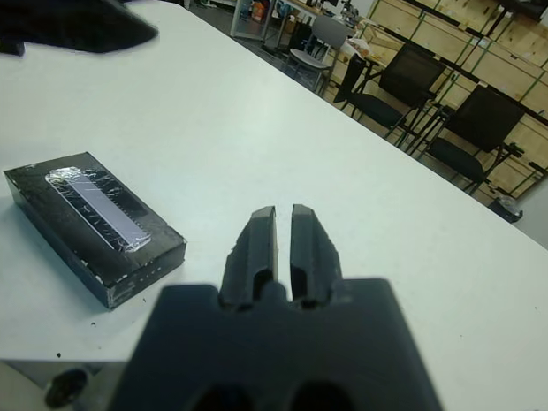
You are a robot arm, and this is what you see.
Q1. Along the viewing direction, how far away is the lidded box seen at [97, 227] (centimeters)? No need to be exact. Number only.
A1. 17

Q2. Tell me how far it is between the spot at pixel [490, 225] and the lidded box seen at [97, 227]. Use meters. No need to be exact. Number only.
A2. 0.57

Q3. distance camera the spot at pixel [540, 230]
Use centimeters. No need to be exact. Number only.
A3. 205

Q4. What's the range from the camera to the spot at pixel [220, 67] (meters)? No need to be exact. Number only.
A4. 0.55

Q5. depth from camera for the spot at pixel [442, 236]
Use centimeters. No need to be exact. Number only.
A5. 36

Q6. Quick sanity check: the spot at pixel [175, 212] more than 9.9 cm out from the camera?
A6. yes

